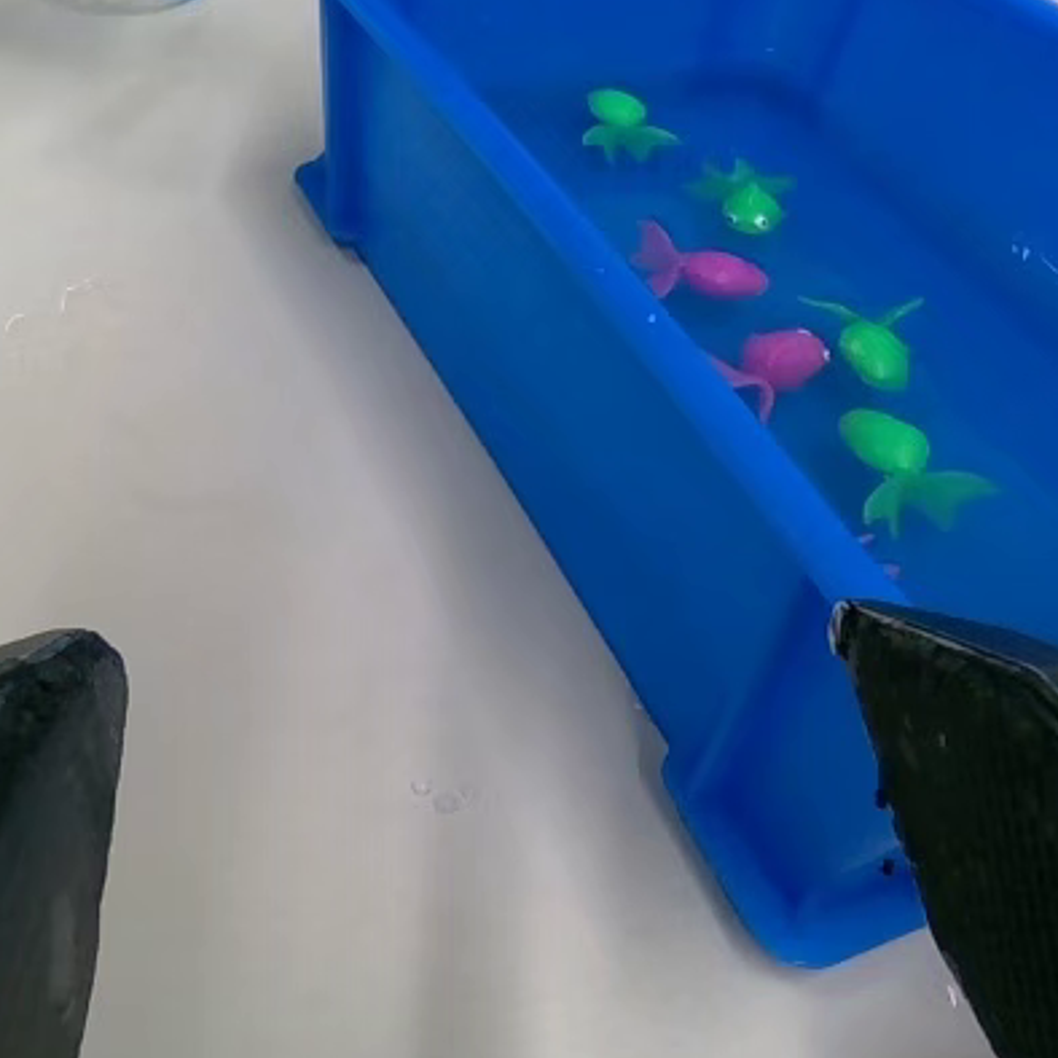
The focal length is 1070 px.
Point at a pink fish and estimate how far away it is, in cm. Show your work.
Location: (712, 272)
Edge pixels: (640, 253), (749, 297)
Span in pixels = sqrt((749 - 640)^2 + (297 - 253)^2) = 118 px
Actual span ≈ 3.4 cm
Depth = focal length * actual span / span in pixels = 1070 * 3.4 / 118 = 30.8 cm
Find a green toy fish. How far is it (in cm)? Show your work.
Location: (621, 119)
Edge pixels: (588, 105), (654, 151)
Span in pixels = sqrt((654 - 588)^2 + (151 - 105)^2) = 80 px
Actual span ≈ 2.7 cm
Depth = focal length * actual span / span in pixels = 1070 * 2.7 / 80 = 36.1 cm
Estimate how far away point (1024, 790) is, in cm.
7.1
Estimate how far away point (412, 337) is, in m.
0.31
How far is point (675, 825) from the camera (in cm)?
21.8
